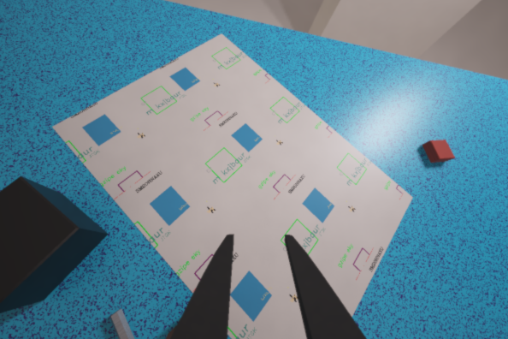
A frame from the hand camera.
**Question:** Tell me how far the end effector's fingertips are from the cube near (x=30, y=245). A rough figure will do. Don't use digits.
**Answer:** thirteen centimetres

**Question:** How far is it from the fingertips to the sheet of paper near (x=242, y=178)? A rough figure will do. Don't use digits.
**Answer:** ten centimetres

**Question:** What translation, sideways and vertical only, points the jaws at the block near (x=438, y=151)? A rough figure will do. Don't use digits.
**Answer:** right by twenty-two centimetres and up by zero centimetres

**Question:** Along the gripper's forward direction, how far do the fingertips have left to the block near (x=438, y=151)? A rough figure will do. Don't use digits.
**Answer:** fourteen centimetres

**Question:** How much lateral travel brings the tool tip in line with pixel (x=434, y=187)? A rough figure will do. Don't use digits.
**Answer:** right by twenty centimetres

